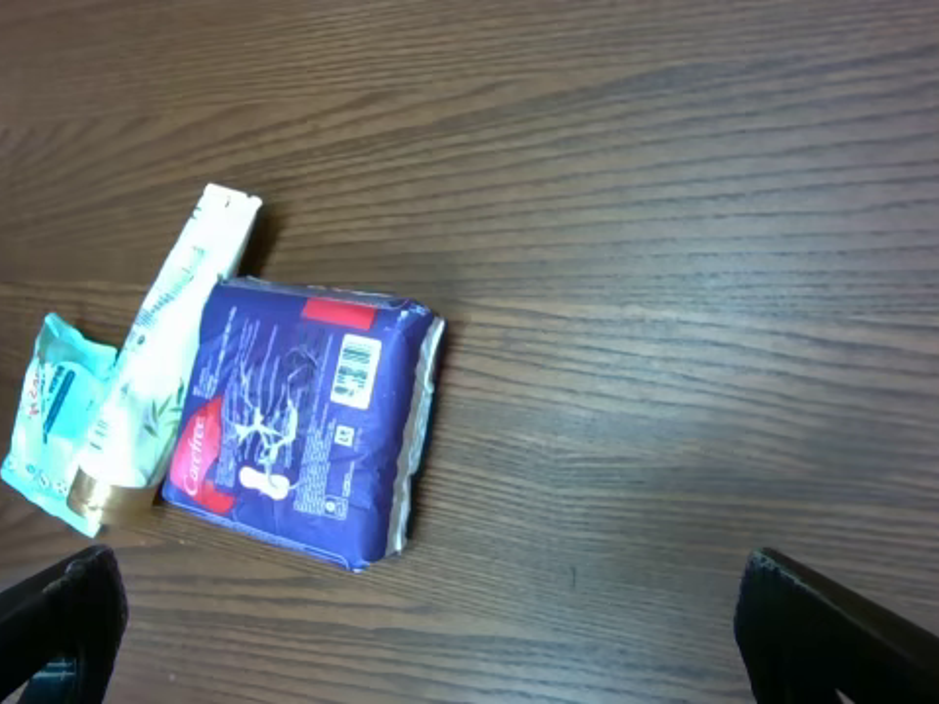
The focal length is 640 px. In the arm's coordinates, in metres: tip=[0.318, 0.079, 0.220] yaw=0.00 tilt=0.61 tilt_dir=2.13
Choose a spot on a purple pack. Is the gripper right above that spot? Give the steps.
Purple pack: at (308, 399)
Where the gripper would land: (594, 456)
Offset right in the picture ≈ -0.126 m
Offset up in the picture ≈ 0.027 m
Picture right, in the arm's axes = (cos(yaw), sin(yaw)) = (cos(0.00), sin(0.00)) = (1.000, 0.000)
Picture up, in the arm's axes = (-sin(yaw), cos(yaw)) = (0.000, 1.000)
Move = offset right · picture right + offset up · picture up = -0.126 · (1.000, 0.000) + 0.027 · (0.000, 1.000) = (-0.126, 0.027) m
Target = tip + move = (0.318, 0.079) + (-0.126, 0.027) = (0.192, 0.106) m
Length of the move = √((-0.126)² + 0.027²) = 0.129 m
Lined up (within 0.02 m)? 0.129 ≥ 0.02, so no
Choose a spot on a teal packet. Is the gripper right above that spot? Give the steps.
Teal packet: at (69, 368)
Where the gripper would land: (594, 456)
Offset right in the picture ≈ -0.324 m
Offset up in the picture ≈ 0.046 m
Picture right, in the arm's axes = (cos(yaw), sin(yaw)) = (cos(0.00), sin(0.00)) = (1.000, 0.000)
Picture up, in the arm's axes = (-sin(yaw), cos(yaw)) = (0.000, 1.000)
Move = offset right · picture right + offset up · picture up = -0.324 · (1.000, 0.000) + 0.046 · (0.000, 1.000) = (-0.324, 0.046) m
Target = tip + move = (0.318, 0.079) + (-0.324, 0.046) = (-0.006, 0.125) m
Length of the move = √((-0.324)² + 0.046²) = 0.327 m
Lined up (within 0.02 m)? 0.327 ≥ 0.02, so no
